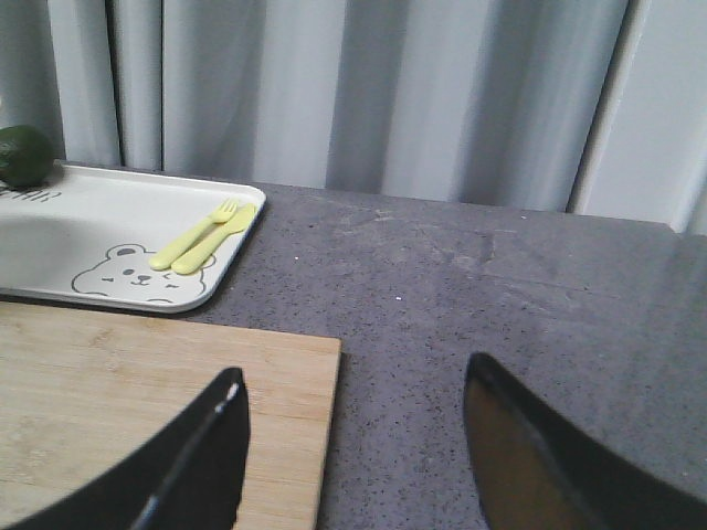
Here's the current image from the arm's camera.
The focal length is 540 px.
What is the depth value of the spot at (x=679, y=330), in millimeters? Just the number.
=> 497
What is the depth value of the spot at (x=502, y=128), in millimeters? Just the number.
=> 706
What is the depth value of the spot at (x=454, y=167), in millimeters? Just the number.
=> 718
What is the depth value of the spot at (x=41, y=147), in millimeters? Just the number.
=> 629
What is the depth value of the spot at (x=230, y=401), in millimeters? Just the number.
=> 96
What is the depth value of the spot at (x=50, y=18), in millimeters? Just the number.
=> 660
